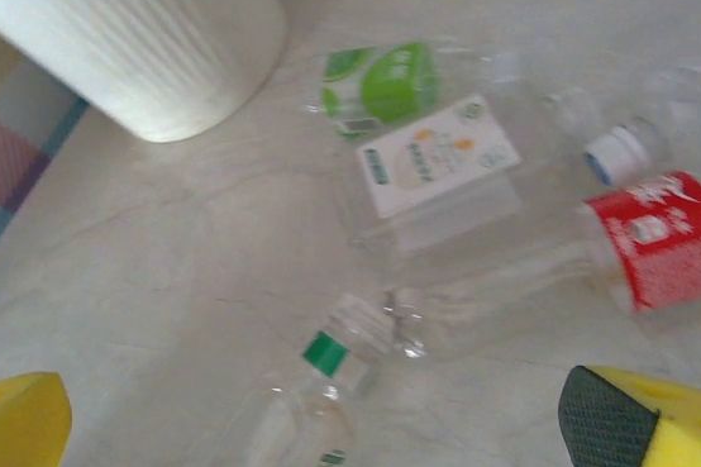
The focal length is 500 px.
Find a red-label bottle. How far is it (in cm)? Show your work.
Position in the image: (654, 237)
Opposite edges: (645, 182), (673, 302)
Apparent span = √((673 − 645)² + (302 − 182)²) = 123 px
Actual span ≈ 5.8 cm
Depth = focal length × actual span / apparent span = 500 × 5.8 / 123 = 23.6 cm
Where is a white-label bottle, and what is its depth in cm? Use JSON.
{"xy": [433, 162], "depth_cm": 30.7}
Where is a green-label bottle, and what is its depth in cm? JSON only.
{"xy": [395, 80], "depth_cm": 34.8}
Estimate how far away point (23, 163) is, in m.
0.644
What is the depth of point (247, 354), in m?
0.355
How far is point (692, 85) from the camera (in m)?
0.258
